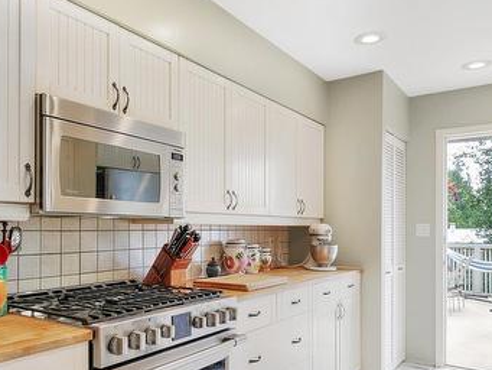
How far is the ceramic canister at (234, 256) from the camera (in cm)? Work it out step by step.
Edge pixels: (234, 239), (234, 274)
Real span ≈ 24.3 cm
Apparent span = 274 - 239 = 35 px
Focal length ≈ 430 px
Distance from the camera = focal length * real span / apparent span = 430 * 24.3 / 35 = 298.5 cm
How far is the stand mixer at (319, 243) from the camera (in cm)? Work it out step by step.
Edge pixels: (320, 222), (320, 270)
Real span ≈ 38.5 cm
Apparent span = 270 - 222 = 48 px
Distance from the camera = focal length * real span / apparent span = 430 * 38.5 / 48 = 344.9 cm
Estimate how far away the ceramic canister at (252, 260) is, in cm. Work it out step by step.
Edge pixels: (253, 243), (253, 274)
Real span ≈ 22.2 cm
Apparent span = 274 - 243 = 31 px
Distance from the camera = focal length * real span / apparent span = 430 * 22.2 / 31 = 307.9 cm
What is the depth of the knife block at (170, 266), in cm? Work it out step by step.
Edge pixels: (143, 280), (189, 280)
Real span ≈ 24.7 cm
Apparent span = 189 - 143 = 46 px
Distance from the camera = focal length * real span / apparent span = 430 * 24.7 / 46 = 230.9 cm
